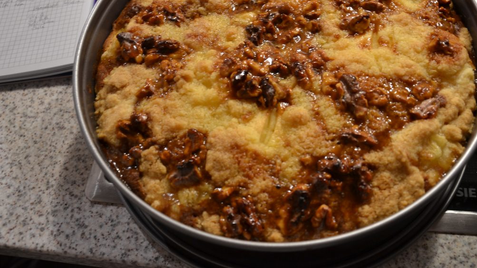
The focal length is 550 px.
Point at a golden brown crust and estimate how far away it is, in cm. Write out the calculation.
Pixel: (284, 86)
Endpoints: (95, 103), (473, 72)
Apparent size = sqrt((473 - 95)^2 + (103 - 72)^2) = 379 px
Real size ≈ 25.0 cm
Distance from the camera = focal length * real size / apparent size = 550 * 25.0 / 379 = 36.3 cm
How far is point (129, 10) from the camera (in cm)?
41.1
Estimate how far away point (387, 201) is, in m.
0.326
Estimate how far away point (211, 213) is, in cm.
32.9
